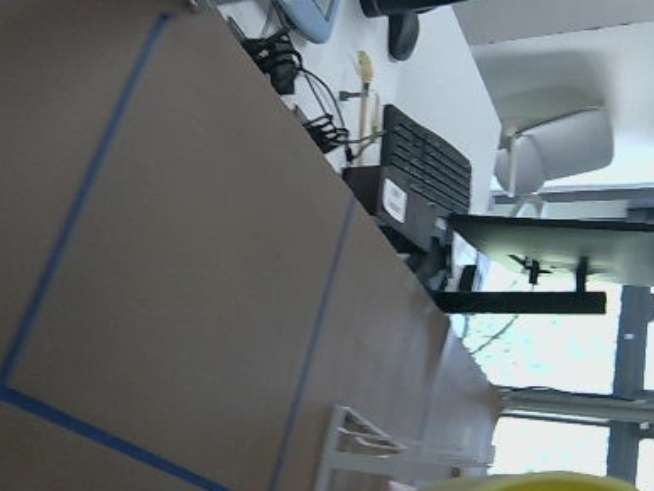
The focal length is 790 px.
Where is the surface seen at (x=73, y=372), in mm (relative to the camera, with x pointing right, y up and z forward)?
(-192, -96, 592)

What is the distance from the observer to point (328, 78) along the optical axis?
1.162 meters

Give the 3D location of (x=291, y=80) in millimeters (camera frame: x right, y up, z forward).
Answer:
(-47, 217, 1028)

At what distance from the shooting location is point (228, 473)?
2.531ft

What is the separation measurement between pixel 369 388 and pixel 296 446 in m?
0.194

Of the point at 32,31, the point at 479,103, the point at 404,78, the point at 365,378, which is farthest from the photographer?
the point at 479,103

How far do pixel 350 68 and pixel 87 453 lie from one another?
0.793 meters

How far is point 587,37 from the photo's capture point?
242.8 cm

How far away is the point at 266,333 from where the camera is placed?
2.720 feet

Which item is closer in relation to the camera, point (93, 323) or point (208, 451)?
point (93, 323)

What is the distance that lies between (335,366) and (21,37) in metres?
0.563

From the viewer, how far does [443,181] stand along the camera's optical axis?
1.542 meters

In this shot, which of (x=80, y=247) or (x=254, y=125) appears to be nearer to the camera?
(x=80, y=247)

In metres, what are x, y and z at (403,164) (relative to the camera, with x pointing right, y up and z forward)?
(0.132, 0.141, 1.367)

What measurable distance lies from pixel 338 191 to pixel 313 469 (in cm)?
33.7

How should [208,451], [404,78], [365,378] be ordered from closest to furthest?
[208,451]
[365,378]
[404,78]

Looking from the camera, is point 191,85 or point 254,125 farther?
point 254,125

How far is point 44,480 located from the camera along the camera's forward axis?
0.567 meters

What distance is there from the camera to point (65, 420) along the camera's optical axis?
0.583m

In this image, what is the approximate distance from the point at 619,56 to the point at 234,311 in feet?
6.805

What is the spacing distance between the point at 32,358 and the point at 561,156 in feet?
8.089

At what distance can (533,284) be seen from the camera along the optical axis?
153.1 cm

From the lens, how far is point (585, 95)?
2664mm
